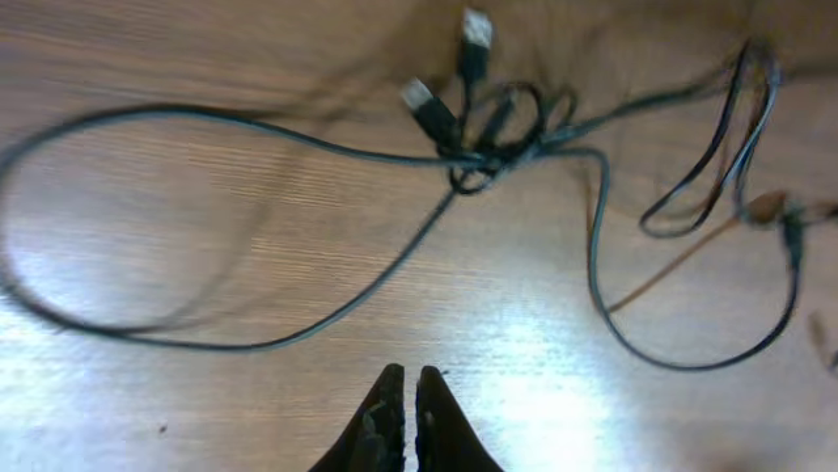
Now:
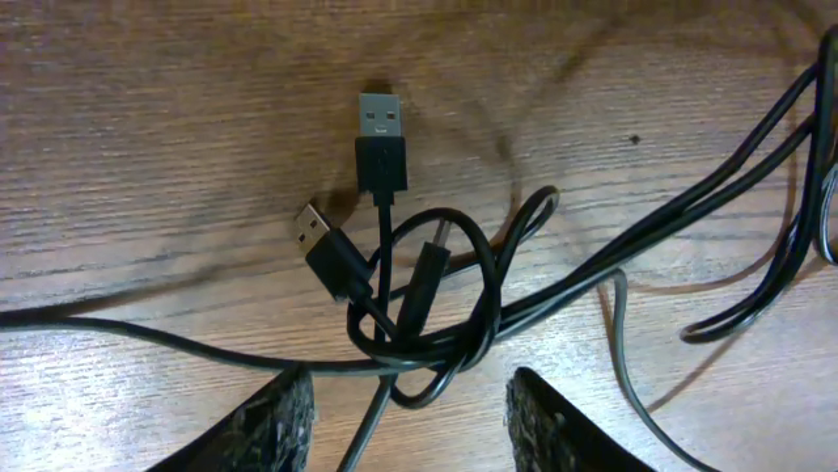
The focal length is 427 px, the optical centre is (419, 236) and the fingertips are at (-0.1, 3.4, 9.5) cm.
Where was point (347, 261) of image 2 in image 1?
[442, 116]
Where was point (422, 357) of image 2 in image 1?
[488, 154]
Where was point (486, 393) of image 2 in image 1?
[495, 263]
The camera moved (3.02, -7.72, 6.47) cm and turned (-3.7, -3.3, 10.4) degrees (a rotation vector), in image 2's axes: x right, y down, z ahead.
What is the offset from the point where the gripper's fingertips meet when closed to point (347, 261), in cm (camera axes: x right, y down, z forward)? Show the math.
In image 1: (442, 116)
Lens distortion: small
With the camera's turn undone = (442, 116) rotated by (3.7, 3.3, -10.4) degrees = (442, 81)
Shift in y = 81 - 261 = -180 px
Pixels from centre = 81 - 236 = -155 px
Depth = (focal length * move down - pixels from centre * move ahead) / shift = (427 * (-7.72) - (-155) * 6.47) / (-180) = (-3296.44 - (-1002.85)) / (-180) = -2293.59 / (-180) = 12.7 cm
Right of the camera = (x - centre x) * depth / focal length = (347 - 419) * 12.7 / 427 = -2.1 cm
Down from the camera = (y - centre y) * depth / focal length = (261 - 236) * 12.7 / 427 = 0.7 cm
From the fingertips = (right, down, depth) - fingertips = (-2.1, 0.7, 12.7) - (-0.1, 3.4, 9.5) = (-2.0, -2.7, 3.2) cm
Is that point where the fingertips would close? no
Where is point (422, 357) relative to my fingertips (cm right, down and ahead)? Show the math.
In image 1: (488, 154)
Lens distortion: small
With the camera's turn undone = (488, 154) rotated by (3.7, 3.3, -10.4) degrees = (496, 110)
Shift in y = 110 - 357 = -247 px
Pixels from centre = 110 - 236 = -126 px
Depth = (focal length * move down - pixels from centre * move ahead) / shift = (427 * (-7.72) - (-126) * 6.47) / (-247) = (-3296.44 - (-815.22)) / (-247) = -2481.22 / (-247) = 10.0 cm
Right of the camera = (x - centre x) * depth / focal length = (422 - 419) * 10.0 / 427 = 0.1 cm
Down from the camera = (y - centre y) * depth / focal length = (357 - 236) * 10.0 / 427 = 2.8 cm
From the fingertips = (right, down, depth) - fingertips = (0.1, 2.8, 10.0) - (-0.1, 3.4, 9.5) = (0.2, -0.6, 0.5) cm
Is that point where the fingertips would close? maybe
